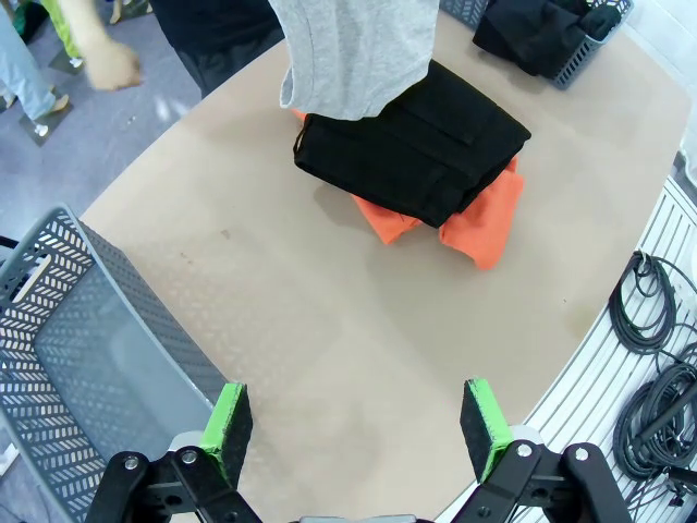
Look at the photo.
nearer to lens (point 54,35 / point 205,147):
point 205,147
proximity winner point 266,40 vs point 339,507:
point 339,507
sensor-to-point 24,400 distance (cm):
32.7
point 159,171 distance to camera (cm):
48.2
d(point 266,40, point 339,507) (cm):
77.6
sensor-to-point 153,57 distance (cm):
163.1
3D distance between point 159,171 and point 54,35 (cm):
251.1
